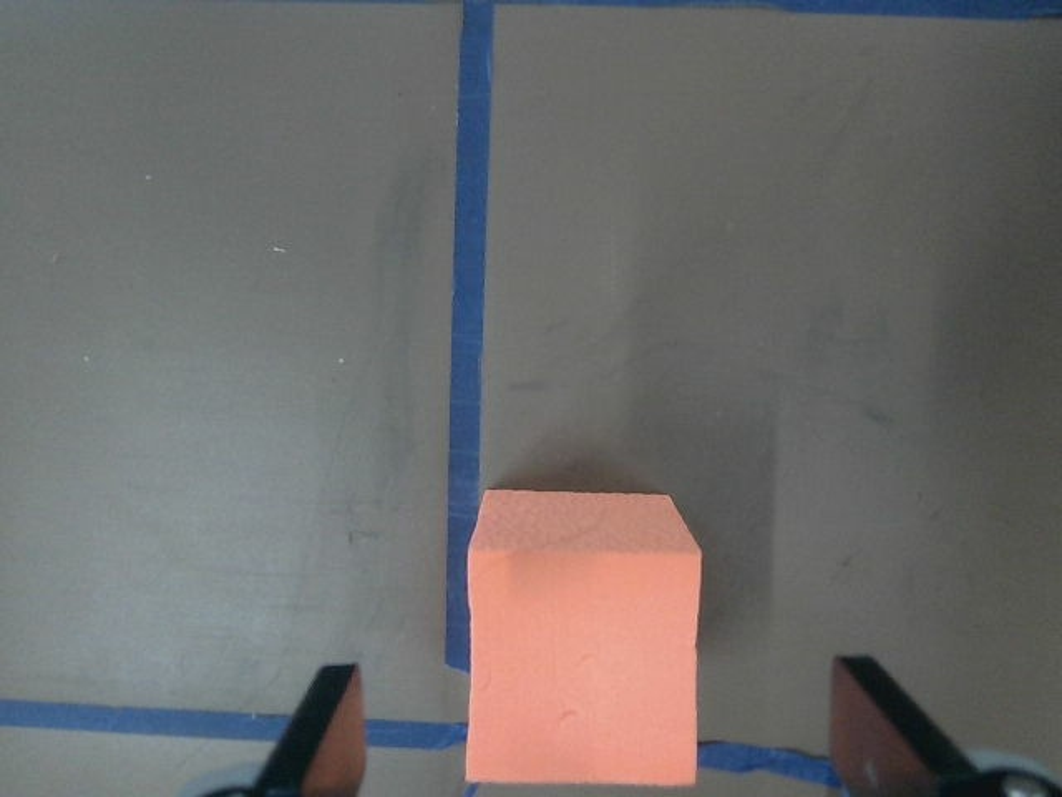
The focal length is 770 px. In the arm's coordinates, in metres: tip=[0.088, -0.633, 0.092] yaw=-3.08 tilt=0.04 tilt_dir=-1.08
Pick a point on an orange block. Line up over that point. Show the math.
Orange block: at (584, 580)
Going straight down, the gripper lands at: (585, 622)
Error right in the picture ≈ 0.000 m
Error up in the picture ≈ 0.011 m
Picture right, in the arm's axes = (cos(yaw), sin(yaw)) = (cos(-3.08), sin(-3.08)) = (-0.998, -0.062)
Picture up, in the arm's axes = (-sin(yaw), cos(yaw)) = (0.062, -0.998)
Move = error right × picture right + error up × picture up = 0.000 × (-0.998, -0.062) + 0.011 × (0.062, -0.998) = (0.001, -0.011) m
New position = tip + move = (0.088, -0.633) + (0.001, -0.011) = (0.089, -0.644) m
Length of the move = √(0.001² + (-0.011)²) = 0.011 m
Lined up before moving (within 0.02 m)? 0.011 < 0.02, so yes
